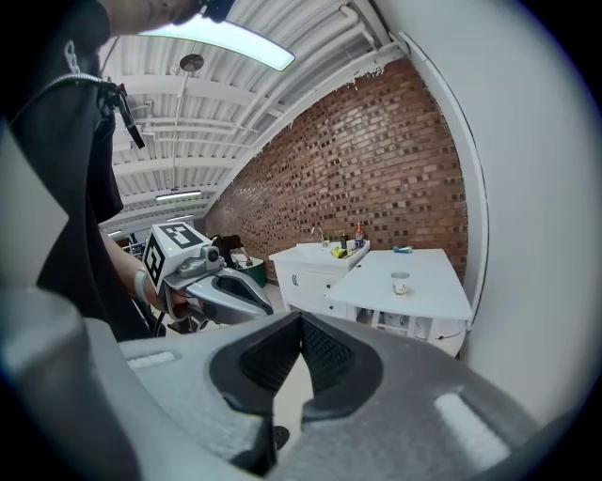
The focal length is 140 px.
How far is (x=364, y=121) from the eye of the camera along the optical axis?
1.03 meters

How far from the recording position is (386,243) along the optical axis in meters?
1.19

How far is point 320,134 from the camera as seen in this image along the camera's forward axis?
1373mm

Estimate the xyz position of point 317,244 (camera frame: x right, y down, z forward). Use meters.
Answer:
(0.195, 0.041, 1.708)

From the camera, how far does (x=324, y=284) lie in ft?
3.92

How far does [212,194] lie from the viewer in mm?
4608

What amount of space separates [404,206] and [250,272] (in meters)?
2.47

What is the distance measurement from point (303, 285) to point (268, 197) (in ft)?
5.03

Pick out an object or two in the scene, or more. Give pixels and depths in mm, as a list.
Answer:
- cup (400, 283): 486 mm

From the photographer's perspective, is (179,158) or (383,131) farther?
(179,158)

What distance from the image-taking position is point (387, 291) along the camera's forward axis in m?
0.56

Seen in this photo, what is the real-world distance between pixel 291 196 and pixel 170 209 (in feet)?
16.12

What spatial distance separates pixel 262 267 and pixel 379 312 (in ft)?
8.07

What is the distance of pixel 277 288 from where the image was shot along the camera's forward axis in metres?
2.52

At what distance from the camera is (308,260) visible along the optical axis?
123.2cm

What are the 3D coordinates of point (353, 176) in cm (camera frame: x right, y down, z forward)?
(49.9, -62.9, 126.0)

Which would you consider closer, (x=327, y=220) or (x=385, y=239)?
(x=385, y=239)

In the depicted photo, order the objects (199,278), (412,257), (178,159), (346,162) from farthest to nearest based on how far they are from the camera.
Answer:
(178,159), (346,162), (412,257), (199,278)
